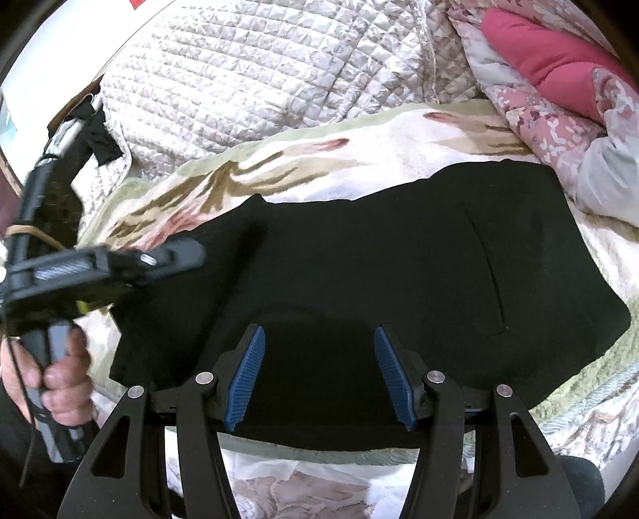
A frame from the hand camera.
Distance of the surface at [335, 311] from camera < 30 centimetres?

yes

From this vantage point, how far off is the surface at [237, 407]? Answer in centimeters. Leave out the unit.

7.0

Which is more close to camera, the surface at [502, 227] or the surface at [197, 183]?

surface at [502, 227]

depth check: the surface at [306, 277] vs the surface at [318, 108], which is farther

surface at [318, 108]

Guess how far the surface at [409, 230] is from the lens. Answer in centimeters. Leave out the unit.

16.4

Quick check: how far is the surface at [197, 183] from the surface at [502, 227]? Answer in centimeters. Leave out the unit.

45.4

